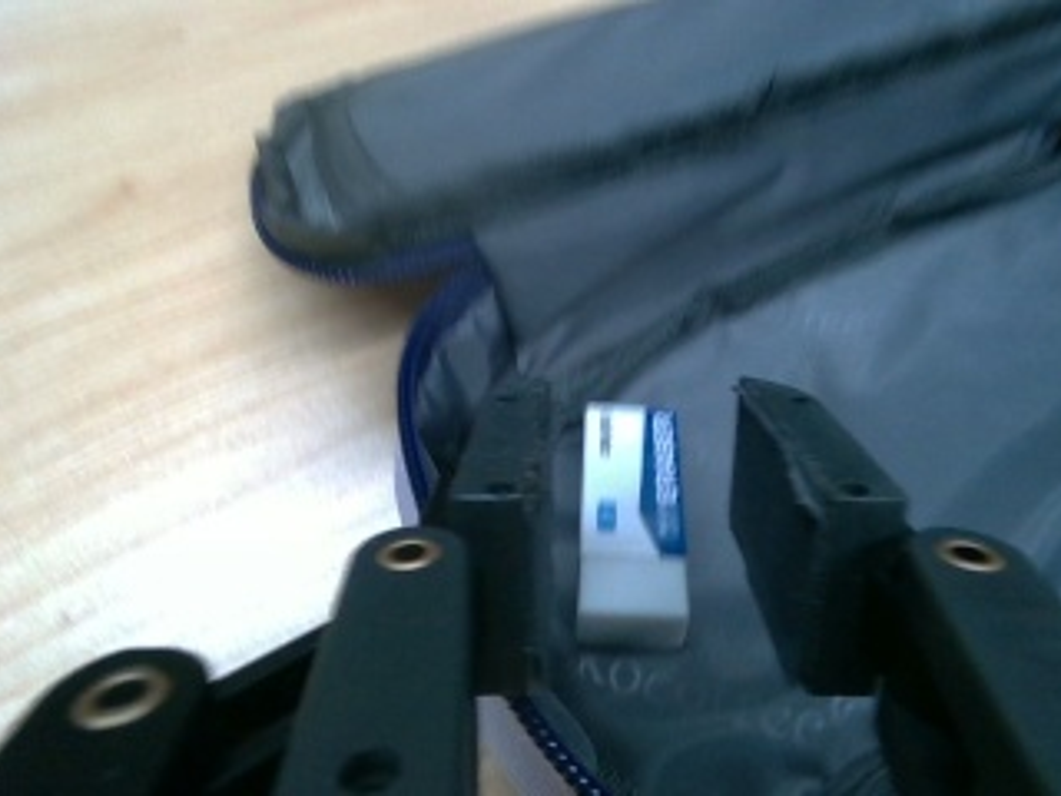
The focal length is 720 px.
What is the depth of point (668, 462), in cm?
13.6
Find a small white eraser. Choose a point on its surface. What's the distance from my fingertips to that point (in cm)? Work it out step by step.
Where the fingertips would meet: pixel (635, 446), depth ≈ 11.4 cm
Small white eraser: pixel (634, 605), depth ≈ 11.7 cm
Forward = object depth − fingertip depth = 11.7 − 11.4 = 0.3 cm
Right of the fingertips ≈ 0.0 cm
Down from the fingertips ≈ 2.6 cm
Straight-line distance = √(forward² + right² + down²) = √(0.3² + 0.0² + 2.6²) = 2.6 cm
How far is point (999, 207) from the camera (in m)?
0.178
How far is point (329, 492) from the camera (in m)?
0.149
